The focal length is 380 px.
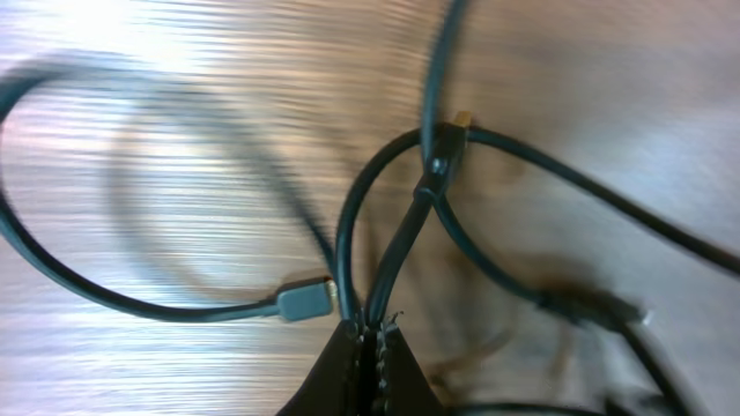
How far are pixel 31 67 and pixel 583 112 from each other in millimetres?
200

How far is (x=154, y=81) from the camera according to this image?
132 mm

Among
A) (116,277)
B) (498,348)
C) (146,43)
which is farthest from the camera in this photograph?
(498,348)

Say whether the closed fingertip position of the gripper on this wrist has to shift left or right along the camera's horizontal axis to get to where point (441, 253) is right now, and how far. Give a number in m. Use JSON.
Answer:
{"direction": "right", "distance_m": 0.031}

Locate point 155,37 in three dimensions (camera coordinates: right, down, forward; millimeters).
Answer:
(-74, -59, 128)

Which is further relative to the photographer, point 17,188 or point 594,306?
point 594,306

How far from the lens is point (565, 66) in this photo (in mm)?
138

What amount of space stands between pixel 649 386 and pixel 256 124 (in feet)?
0.742

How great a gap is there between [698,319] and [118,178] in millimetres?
263

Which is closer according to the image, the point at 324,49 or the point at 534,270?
the point at 324,49

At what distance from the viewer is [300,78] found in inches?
5.29

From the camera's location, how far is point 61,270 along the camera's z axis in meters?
0.150

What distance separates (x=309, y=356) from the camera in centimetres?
17.1

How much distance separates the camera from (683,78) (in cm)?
14.2

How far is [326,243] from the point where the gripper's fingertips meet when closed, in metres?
0.065

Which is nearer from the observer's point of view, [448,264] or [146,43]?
[146,43]

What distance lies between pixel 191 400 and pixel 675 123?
242 mm

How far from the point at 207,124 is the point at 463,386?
0.538 ft

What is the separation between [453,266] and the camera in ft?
0.529

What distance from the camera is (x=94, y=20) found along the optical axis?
4.93 inches

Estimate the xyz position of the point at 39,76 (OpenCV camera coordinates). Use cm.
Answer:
(-11.6, -4.6, 13.0)

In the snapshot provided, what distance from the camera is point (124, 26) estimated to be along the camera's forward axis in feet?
0.414

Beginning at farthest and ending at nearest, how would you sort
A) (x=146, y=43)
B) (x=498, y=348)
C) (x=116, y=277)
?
1. (x=498, y=348)
2. (x=116, y=277)
3. (x=146, y=43)

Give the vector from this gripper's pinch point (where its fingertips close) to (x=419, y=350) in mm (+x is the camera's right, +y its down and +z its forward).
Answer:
(23, 32, 78)

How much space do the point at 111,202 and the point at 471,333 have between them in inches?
6.34

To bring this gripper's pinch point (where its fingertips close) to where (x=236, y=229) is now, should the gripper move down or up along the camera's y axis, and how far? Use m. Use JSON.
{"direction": "up", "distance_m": 0.026}

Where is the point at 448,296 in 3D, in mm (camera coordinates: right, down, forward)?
(34, 39, 166)
